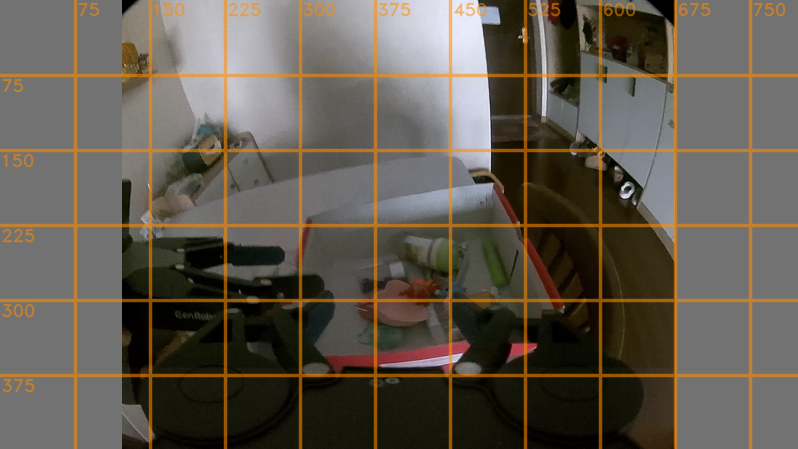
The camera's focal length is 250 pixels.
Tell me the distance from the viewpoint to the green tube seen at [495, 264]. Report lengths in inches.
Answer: 13.1 inches
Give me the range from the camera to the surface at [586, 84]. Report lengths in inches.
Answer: 48.4 inches
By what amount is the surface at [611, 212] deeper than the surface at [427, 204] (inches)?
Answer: 35.5 inches
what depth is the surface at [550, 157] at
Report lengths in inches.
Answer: 70.4 inches
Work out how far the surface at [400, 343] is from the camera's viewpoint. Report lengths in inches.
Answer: 11.2 inches
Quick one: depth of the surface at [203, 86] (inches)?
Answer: 34.4 inches
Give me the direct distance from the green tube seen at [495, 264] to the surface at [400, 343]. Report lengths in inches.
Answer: 6.5 inches
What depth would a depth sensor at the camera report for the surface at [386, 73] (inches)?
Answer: 37.7 inches
